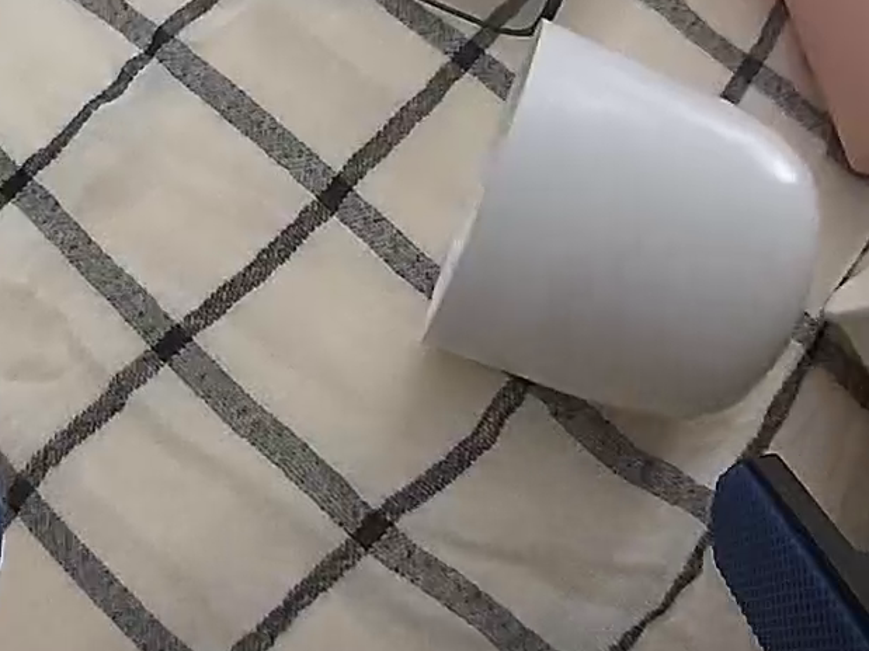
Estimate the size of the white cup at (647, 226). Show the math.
Actual size ~ 5.9 cm
Edge pixels: (581, 396), (699, 94)
Size in the image = sqrt((699 - 581)**2 + (396 - 94)**2) = 324 px
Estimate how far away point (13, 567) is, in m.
0.172
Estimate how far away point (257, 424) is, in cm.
18.4
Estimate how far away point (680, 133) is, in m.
0.140
